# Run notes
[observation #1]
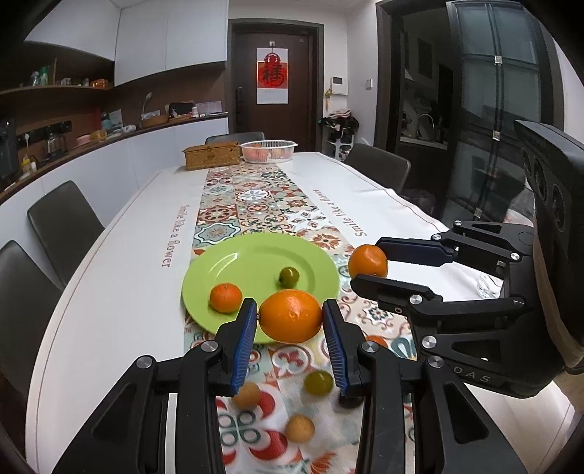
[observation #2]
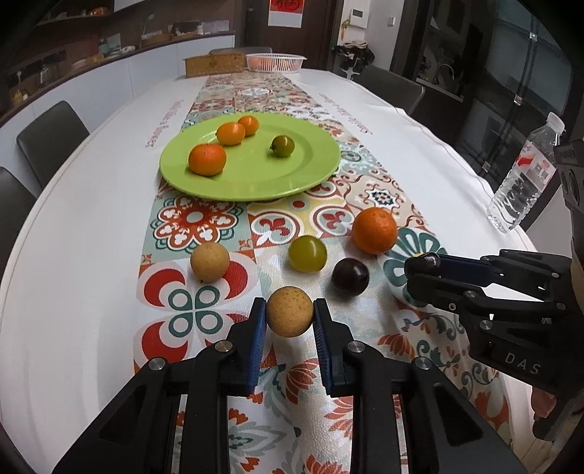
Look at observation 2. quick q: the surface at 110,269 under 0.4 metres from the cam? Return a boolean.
true
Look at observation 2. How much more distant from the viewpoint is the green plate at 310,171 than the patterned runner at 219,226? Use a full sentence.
Relative to the patterned runner at 219,226, the green plate at 310,171 is further back by 0.035 metres.
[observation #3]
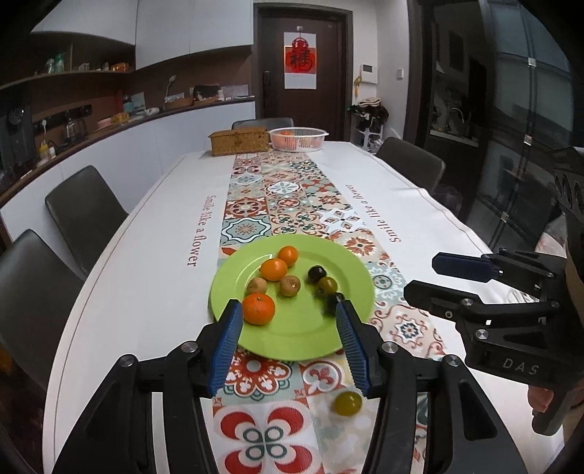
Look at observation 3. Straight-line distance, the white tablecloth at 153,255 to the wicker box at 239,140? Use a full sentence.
distance from the white tablecloth at 153,255 to the wicker box at 239,140 is roughly 0.688 metres
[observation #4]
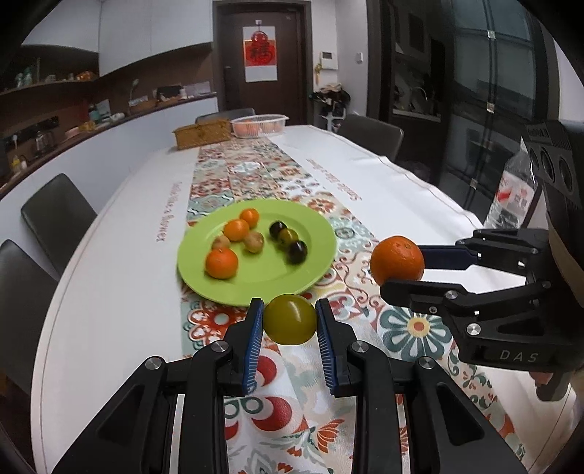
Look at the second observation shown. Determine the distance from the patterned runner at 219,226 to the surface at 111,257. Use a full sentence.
Measured point to point, the patterned runner at 219,226 and the surface at 111,257 are 0.110 metres apart.
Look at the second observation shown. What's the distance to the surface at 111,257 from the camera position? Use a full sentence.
The picture puts the surface at 111,257 at a depth of 0.158 metres.
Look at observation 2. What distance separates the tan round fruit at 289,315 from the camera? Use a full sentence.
In camera coordinates, the tan round fruit at 289,315 has a depth of 0.106 metres.
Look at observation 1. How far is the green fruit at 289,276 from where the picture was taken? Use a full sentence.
The green fruit at 289,276 lies at roughly 0.299 metres from the camera.
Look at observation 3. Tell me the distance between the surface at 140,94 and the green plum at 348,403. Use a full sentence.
The vector from the surface at 140,94 to the green plum at 348,403 has a length of 2.517 metres.
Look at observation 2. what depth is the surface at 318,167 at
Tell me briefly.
The surface at 318,167 sits 0.229 metres from the camera.
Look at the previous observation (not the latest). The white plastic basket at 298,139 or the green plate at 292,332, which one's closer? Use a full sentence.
For the green plate at 292,332 versus the white plastic basket at 298,139, closer to the camera is the green plate.
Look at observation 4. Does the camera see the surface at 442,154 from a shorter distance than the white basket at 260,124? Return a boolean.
false
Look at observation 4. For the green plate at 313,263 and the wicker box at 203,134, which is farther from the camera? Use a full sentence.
From the camera's viewpoint, the farther of the green plate at 313,263 and the wicker box at 203,134 is the wicker box.
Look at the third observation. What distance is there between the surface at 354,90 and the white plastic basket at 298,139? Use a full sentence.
As the crow flies, the surface at 354,90 to the white plastic basket at 298,139 is 1.605 metres.
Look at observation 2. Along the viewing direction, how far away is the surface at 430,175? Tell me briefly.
The depth of the surface at 430,175 is 0.295 metres.
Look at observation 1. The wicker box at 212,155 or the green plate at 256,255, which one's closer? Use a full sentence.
For the green plate at 256,255 versus the wicker box at 212,155, closer to the camera is the green plate.
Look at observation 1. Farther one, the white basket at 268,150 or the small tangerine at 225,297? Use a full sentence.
For the white basket at 268,150 versus the small tangerine at 225,297, the deeper object is the white basket.
